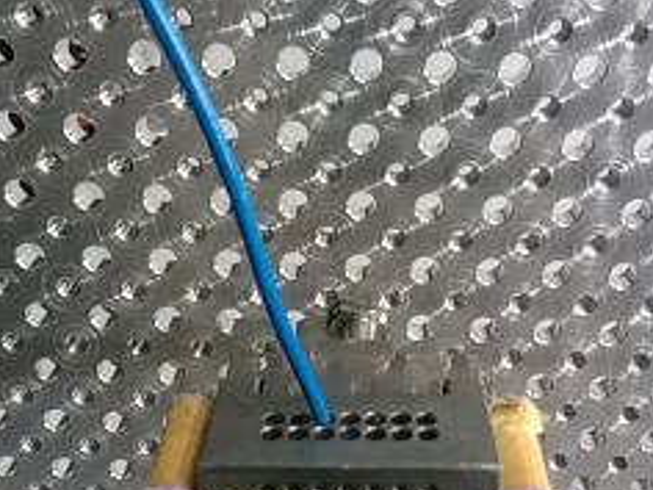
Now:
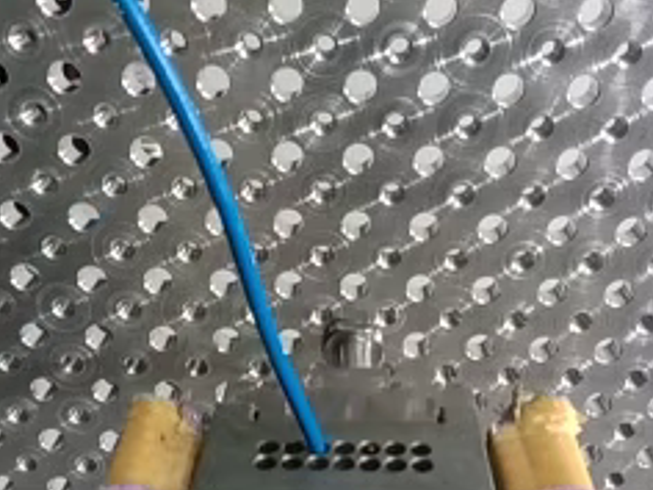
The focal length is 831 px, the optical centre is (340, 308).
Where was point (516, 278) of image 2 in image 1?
[520, 260]
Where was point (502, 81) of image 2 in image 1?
[508, 61]
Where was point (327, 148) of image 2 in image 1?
[333, 128]
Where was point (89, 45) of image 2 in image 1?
[96, 23]
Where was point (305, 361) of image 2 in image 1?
[310, 342]
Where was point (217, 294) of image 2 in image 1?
[221, 275]
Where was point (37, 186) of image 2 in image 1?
[42, 165]
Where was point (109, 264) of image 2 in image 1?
[114, 244]
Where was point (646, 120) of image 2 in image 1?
[652, 101]
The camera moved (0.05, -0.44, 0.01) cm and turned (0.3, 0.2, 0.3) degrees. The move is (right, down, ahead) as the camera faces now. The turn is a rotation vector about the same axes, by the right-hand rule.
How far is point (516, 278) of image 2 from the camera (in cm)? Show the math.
Same point in image 1: (520, 260)
Lens distortion: small
With the camera's turn undone = (520, 260) rotated by (-0.3, -0.2, -0.3) degrees = (517, 263)
Parallax in y = 263 - 278 = -15 px
Pixels from centre = 263 - 308 = -45 px
Depth = (focal length * move down - pixels from centre * move ahead) / parallax = (831 * (-0.44) - (-45) * 0.01) / (-15) = (-365.64 - (-0.45)) / (-15) = -365.19 / (-15) = 24.3 cm
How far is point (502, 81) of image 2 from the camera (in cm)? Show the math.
Same point in image 1: (508, 61)
Lens distortion: small
With the camera's turn undone = (508, 61) rotated by (-0.3, -0.2, -0.3) degrees = (503, 65)
Parallax in y = 65 - 81 = -16 px
Pixels from centre = 65 - 308 = -243 px
Depth = (focal length * move down - pixels from centre * move ahead) / parallax = (831 * (-0.44) - (-243) * 0.01) / (-16) = (-365.64 - (-2.43)) / (-16) = -363.21 / (-16) = 22.7 cm
